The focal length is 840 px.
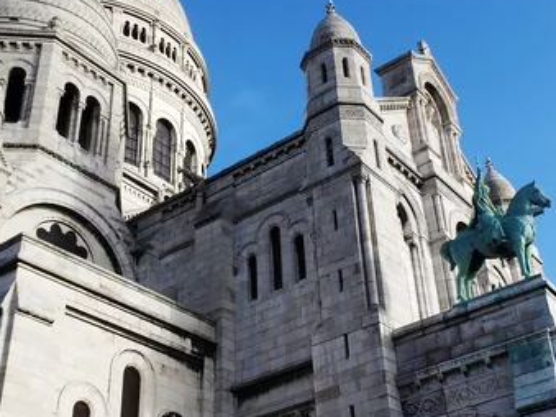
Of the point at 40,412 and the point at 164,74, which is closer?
the point at 40,412

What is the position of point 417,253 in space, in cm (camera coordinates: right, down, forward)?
(457, 148, 2736)

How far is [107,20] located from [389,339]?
22064 millimetres

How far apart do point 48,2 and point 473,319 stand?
2203cm

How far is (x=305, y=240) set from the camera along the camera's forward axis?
26460 mm

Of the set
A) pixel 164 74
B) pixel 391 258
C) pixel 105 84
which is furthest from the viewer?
pixel 164 74

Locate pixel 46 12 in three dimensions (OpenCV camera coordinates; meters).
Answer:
(-9.12, -7.75, 33.70)

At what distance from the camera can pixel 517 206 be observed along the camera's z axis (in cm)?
2304

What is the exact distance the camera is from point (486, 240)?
906 inches

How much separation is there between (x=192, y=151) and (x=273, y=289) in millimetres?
21761

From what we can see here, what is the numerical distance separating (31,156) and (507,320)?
17.1 m

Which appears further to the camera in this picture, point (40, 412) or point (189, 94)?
point (189, 94)

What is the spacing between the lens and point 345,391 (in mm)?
22636

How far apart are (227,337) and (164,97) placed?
22.5 metres

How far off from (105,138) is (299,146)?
8.62 m

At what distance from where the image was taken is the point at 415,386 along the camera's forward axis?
21.9 m

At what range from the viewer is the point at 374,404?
857 inches

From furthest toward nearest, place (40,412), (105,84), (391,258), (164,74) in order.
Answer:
1. (164,74)
2. (105,84)
3. (391,258)
4. (40,412)

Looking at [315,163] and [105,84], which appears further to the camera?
[105,84]

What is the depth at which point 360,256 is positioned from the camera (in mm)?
24265

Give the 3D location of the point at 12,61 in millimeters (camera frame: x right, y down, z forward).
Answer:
(-9839, -5456, 31768)

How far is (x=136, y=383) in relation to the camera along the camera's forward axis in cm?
2392

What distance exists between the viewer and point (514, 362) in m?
20.2
